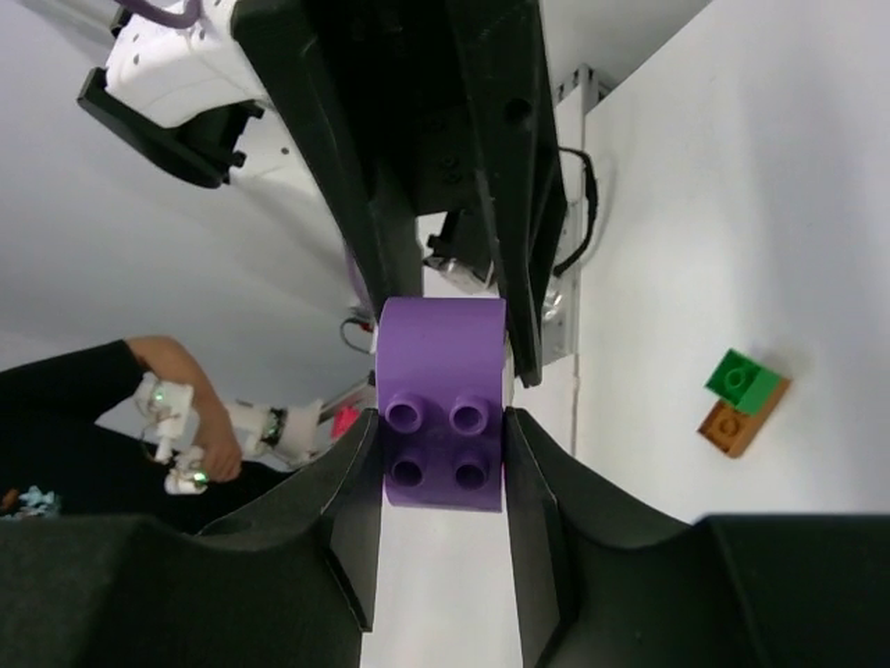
<question>What is the length of the purple brick at 440,347 at its widest or tallest, whichever is longer?</question>
<answer>2.1 inches.</answer>
<question>Depth estimate for the small green lego at 740,382, please.</question>
<answer>14.0 inches.</answer>
<question>Any idea how wide the small green lego at 740,382 is?</question>
<answer>1.4 inches.</answer>
<question>Does a 2.1 inches opening suffice to grasp the purple brick at 440,347 across its width?</question>
<answer>Yes.</answer>
<question>At what distance from the camera does the purple brick at 440,347 appear?</question>
<answer>5.2 inches.</answer>
